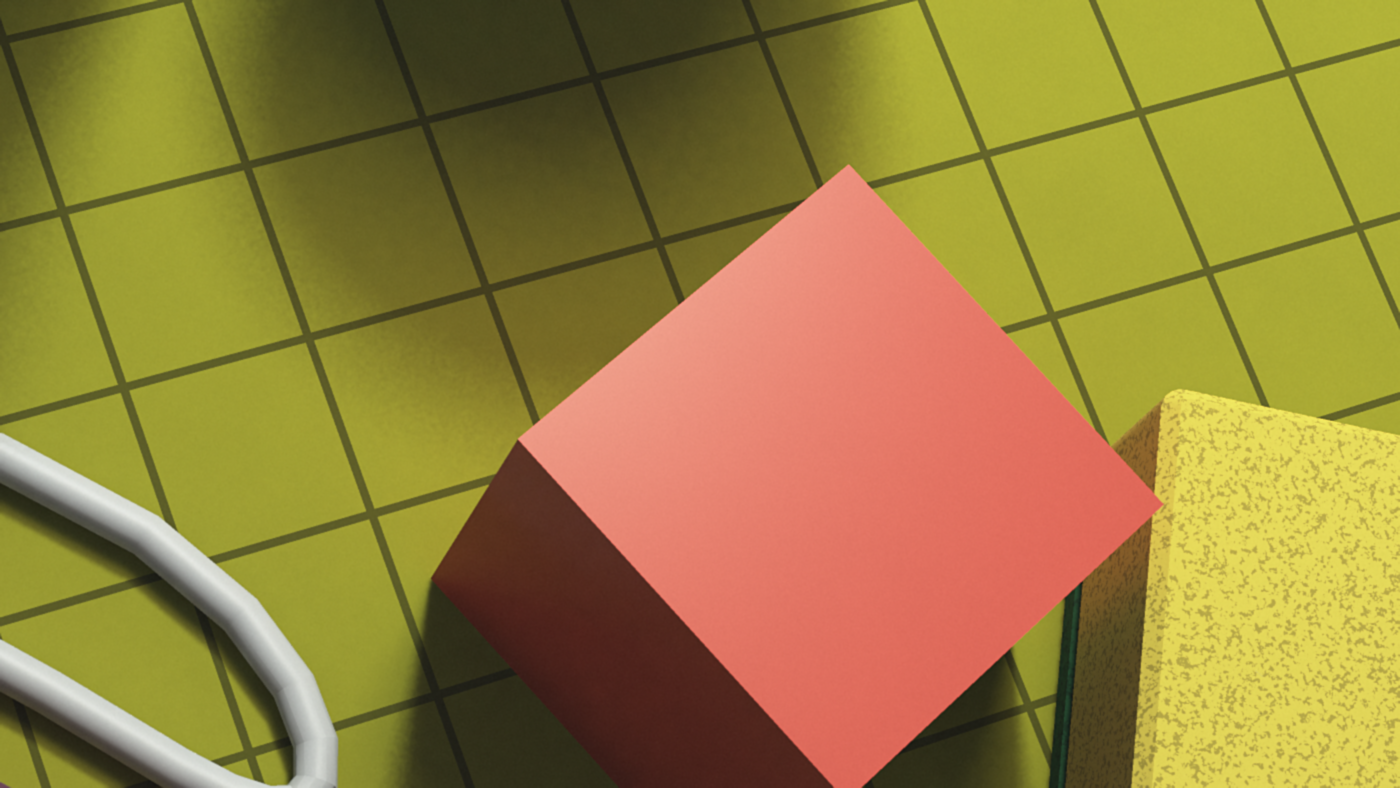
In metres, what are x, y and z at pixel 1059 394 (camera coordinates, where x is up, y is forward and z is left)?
(0.000, 0.442, -0.044)

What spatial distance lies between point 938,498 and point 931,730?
61mm

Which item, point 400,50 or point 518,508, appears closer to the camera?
point 518,508

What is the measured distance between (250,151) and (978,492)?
0.12 m

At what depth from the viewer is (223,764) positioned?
18.07 inches

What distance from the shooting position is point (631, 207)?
0.50 m

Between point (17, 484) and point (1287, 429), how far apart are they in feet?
0.54

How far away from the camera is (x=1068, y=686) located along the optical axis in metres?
0.49

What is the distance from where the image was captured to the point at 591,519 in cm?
42.1

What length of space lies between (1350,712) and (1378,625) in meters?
0.01

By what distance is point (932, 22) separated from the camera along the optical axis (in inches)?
20.54

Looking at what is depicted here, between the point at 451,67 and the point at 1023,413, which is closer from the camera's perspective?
the point at 1023,413

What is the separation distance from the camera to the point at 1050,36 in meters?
0.53

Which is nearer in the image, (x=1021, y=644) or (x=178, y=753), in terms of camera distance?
(x=178, y=753)

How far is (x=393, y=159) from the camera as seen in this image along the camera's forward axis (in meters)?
0.49

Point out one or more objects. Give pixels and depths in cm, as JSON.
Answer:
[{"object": "cube", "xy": [789, 516], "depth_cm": 42.8}]

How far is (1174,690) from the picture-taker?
0.46 metres

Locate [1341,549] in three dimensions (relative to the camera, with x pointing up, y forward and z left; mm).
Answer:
(-20, 469, -83)
